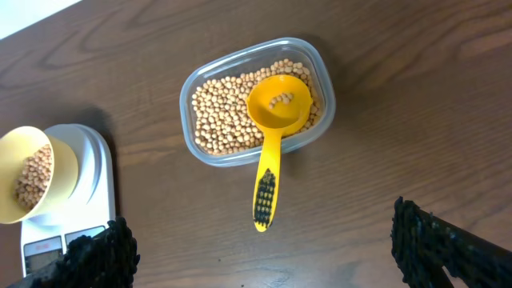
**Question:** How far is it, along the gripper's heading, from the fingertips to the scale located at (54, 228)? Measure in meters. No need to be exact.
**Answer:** 0.20 m

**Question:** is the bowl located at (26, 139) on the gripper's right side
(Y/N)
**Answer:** N

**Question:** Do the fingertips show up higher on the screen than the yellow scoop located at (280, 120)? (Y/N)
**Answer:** N

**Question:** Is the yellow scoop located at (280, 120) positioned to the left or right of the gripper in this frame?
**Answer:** Right

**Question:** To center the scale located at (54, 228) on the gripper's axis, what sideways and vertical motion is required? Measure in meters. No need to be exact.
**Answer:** Left by 0.28 m / down by 0.18 m

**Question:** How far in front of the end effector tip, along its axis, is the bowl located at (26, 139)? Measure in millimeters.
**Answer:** 239 mm

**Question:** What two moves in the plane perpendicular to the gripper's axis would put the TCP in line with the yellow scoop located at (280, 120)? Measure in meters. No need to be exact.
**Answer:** Right by 0.03 m / down by 0.02 m

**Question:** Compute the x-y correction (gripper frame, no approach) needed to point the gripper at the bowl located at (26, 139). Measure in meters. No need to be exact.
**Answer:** Left by 0.30 m / down by 0.07 m

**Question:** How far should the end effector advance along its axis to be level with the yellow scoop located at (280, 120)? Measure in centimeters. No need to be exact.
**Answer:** 19 cm

